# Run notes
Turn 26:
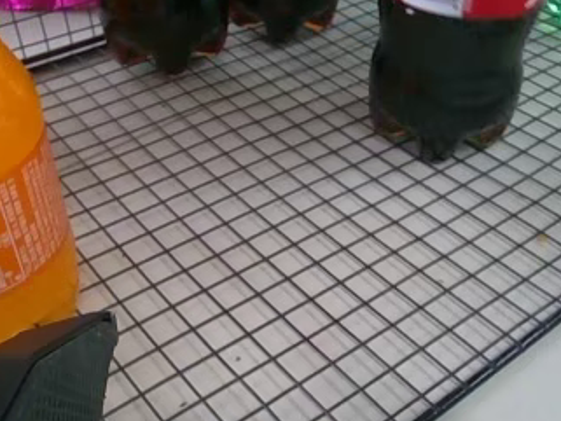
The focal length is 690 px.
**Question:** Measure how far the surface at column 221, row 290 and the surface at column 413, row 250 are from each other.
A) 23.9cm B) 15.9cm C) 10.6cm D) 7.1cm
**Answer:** D) 7.1cm

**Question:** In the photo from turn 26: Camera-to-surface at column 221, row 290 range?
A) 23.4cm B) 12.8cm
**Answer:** A) 23.4cm

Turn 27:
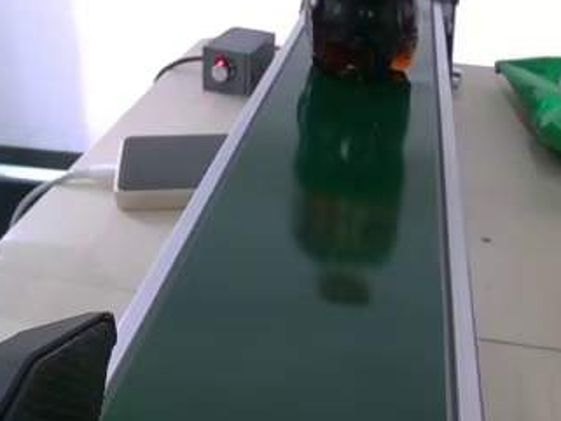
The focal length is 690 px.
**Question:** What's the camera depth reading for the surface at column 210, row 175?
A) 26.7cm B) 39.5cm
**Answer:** A) 26.7cm

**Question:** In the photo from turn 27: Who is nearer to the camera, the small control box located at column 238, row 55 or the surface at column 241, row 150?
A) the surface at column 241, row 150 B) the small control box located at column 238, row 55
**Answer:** A) the surface at column 241, row 150

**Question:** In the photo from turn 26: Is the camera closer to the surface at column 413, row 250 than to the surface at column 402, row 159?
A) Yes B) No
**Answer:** A) Yes

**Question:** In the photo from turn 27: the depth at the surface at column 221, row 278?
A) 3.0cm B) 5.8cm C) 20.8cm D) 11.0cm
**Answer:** C) 20.8cm

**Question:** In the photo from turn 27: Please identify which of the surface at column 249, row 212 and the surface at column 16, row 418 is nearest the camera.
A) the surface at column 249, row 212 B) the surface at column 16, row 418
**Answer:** B) the surface at column 16, row 418

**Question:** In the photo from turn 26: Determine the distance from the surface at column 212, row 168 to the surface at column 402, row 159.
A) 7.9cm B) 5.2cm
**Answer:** A) 7.9cm

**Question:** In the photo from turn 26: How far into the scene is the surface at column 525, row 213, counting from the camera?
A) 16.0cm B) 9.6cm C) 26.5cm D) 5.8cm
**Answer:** C) 26.5cm

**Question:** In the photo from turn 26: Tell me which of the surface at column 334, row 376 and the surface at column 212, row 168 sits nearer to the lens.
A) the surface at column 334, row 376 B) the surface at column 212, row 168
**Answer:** A) the surface at column 334, row 376

